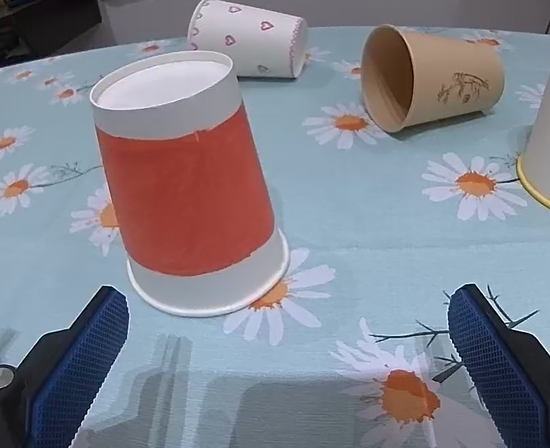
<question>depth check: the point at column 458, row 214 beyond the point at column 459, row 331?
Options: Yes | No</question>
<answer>Yes</answer>
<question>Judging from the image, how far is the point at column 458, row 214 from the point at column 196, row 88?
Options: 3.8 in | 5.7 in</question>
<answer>5.7 in</answer>
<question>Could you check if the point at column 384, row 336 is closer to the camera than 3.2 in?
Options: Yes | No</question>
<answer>No</answer>
